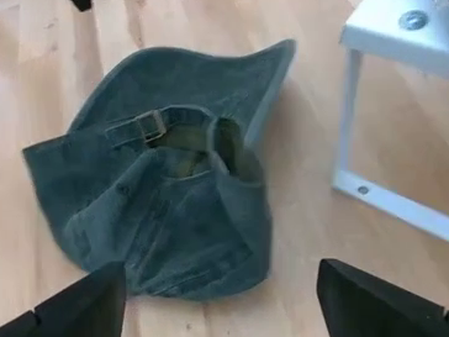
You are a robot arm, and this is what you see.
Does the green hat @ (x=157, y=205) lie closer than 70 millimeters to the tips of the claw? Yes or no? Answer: No.
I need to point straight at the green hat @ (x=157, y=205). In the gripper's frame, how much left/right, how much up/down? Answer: Left by 28 millimeters, down by 43 millimeters.
